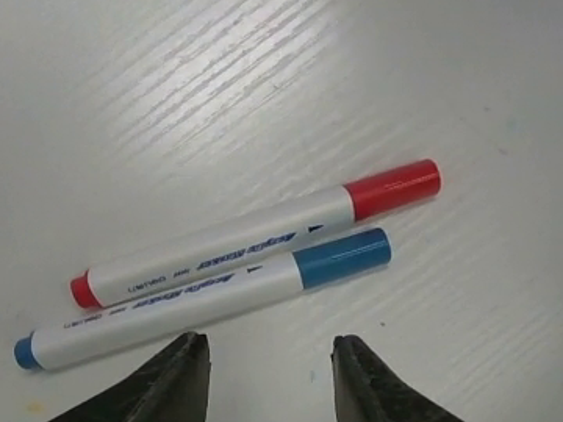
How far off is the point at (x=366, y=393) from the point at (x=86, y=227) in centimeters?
13.1 centimetres
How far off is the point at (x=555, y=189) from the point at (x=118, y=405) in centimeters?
16.8 centimetres
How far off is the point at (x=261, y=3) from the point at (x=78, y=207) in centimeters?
9.1 centimetres
